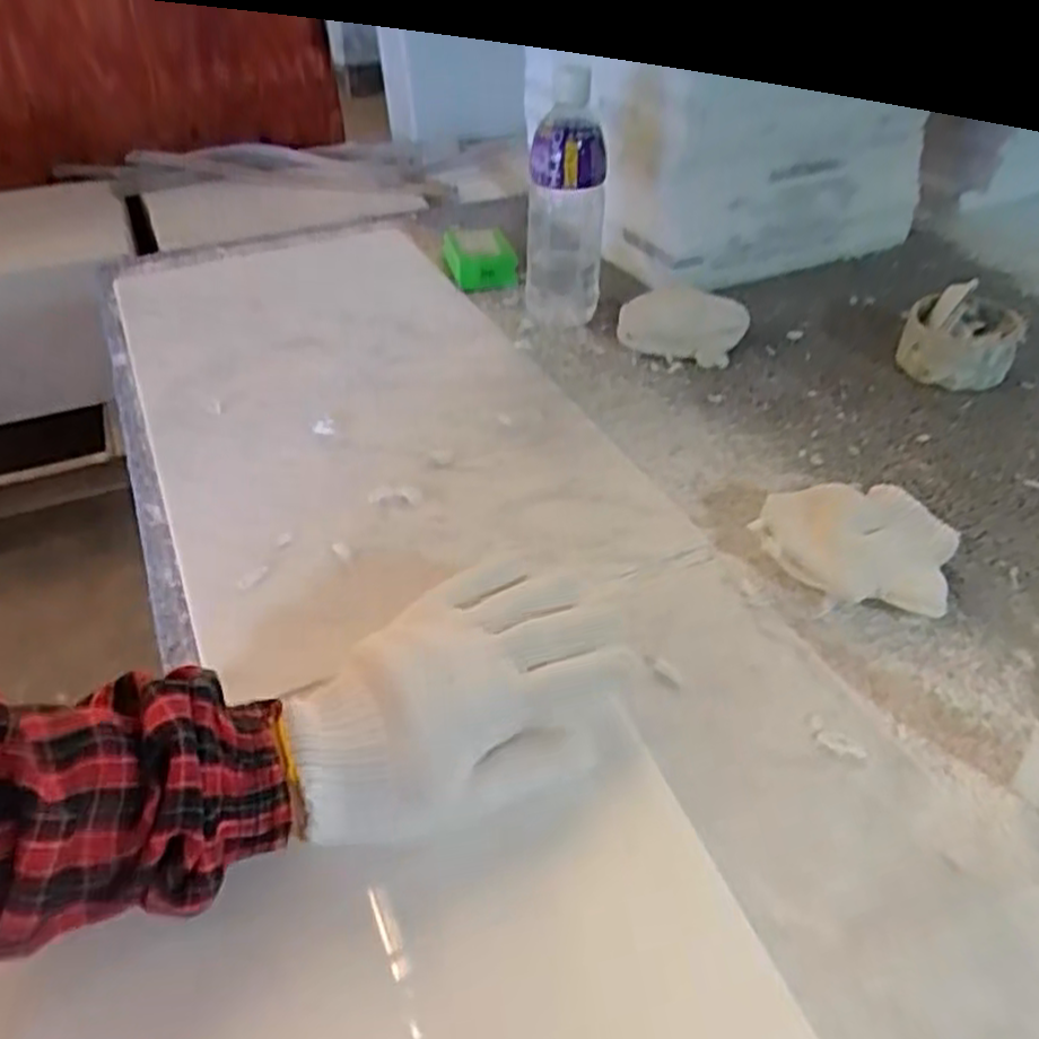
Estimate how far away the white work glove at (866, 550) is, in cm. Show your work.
Endpoints: (748, 525), (954, 555)
True size ≈ 12.3 cm
Apparent size = sqrt((954 - 748)^2 + (555 - 525)^2) = 208 px
Focal length ≈ 840 px
Depth = focal length * true size / apparent size = 840 * 12.3 / 208 = 49.7 cm
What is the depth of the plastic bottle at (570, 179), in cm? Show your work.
Endpoints: (570, 63), (563, 327)
True size ≈ 21.0 cm
Apparent size = sqrt((570 - 563)^2 + (327 - 63)^2) = 264 px
Depth = focal length * true size / apparent size = 840 * 21.0 / 264 = 66.8 cm
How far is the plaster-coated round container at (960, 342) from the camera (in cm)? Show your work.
Endpoints: (899, 337), (1025, 336)
True size ≈ 9.8 cm
Apparent size = sqrt((1025 - 899)^2 + (337 - 336)^2) = 126 px
Depth = focal length * true size / apparent size = 840 * 9.8 / 126 = 65.3 cm
